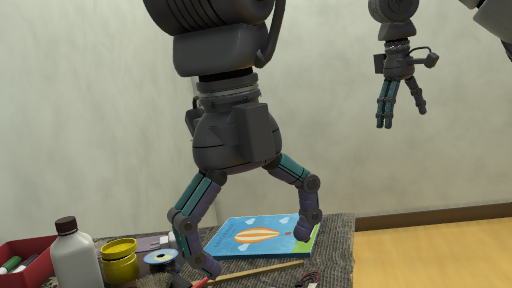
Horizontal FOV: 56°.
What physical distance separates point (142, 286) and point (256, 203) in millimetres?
2055

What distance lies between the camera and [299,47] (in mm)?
2541

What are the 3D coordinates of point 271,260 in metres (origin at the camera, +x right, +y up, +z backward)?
(0.025, -0.190, -0.795)

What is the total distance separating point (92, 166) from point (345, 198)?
158.9 cm

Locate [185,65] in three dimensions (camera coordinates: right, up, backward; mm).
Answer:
(-40, 45, -277)

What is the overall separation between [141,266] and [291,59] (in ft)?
6.154

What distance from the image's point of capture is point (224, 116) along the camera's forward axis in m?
0.283

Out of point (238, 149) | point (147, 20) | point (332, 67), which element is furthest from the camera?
point (332, 67)

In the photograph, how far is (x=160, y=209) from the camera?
1969 millimetres

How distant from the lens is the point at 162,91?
7.128 ft

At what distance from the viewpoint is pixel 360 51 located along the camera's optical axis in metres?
2.506

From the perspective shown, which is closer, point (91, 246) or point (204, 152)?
point (204, 152)

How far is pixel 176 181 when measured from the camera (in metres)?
2.205

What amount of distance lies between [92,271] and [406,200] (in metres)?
2.200

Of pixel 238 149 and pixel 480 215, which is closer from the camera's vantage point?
pixel 238 149

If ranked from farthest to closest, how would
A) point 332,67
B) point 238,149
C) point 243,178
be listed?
point 243,178 > point 332,67 > point 238,149

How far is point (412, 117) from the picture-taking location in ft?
8.354

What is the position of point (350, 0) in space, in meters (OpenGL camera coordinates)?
(0.477, 0.725, -2.457)

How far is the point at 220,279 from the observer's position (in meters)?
0.742

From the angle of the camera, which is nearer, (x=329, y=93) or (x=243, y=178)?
(x=329, y=93)

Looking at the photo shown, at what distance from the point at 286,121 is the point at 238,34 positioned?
2.379 metres

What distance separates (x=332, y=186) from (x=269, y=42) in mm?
2461

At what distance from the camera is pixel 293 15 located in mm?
2510
